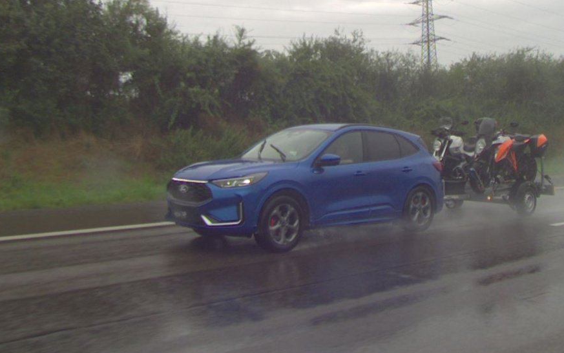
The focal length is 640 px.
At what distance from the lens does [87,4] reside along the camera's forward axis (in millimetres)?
19515

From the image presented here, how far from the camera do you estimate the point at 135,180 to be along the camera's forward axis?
17.1 meters

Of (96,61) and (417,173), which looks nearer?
(417,173)

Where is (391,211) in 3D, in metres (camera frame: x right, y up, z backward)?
(1.60, -0.48, -9.33)

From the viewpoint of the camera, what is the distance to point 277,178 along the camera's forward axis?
26.4 ft

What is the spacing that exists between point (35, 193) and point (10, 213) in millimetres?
2508

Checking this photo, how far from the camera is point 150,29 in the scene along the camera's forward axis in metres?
21.0

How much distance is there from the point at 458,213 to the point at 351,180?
2.18 meters

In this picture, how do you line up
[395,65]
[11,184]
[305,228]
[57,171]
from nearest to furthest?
1. [305,228]
2. [11,184]
3. [57,171]
4. [395,65]

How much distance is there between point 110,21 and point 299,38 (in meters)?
9.22

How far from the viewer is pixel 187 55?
2199cm

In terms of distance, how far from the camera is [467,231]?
380 inches

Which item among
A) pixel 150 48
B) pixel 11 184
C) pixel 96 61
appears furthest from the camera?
pixel 150 48

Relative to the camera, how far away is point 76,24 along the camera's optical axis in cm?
1872

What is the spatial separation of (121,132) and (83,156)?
5.97 feet

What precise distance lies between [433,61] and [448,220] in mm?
22837

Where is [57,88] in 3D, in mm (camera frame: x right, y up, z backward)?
(-7286, 2775, -20880)

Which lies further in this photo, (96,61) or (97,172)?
(96,61)

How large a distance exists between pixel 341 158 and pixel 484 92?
2751 centimetres

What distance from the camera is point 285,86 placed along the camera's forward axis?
76.1 ft

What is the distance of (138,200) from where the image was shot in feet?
46.7

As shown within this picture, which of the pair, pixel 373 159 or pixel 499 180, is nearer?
pixel 373 159

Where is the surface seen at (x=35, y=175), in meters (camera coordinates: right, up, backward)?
(-6.09, 0.04, -16.10)
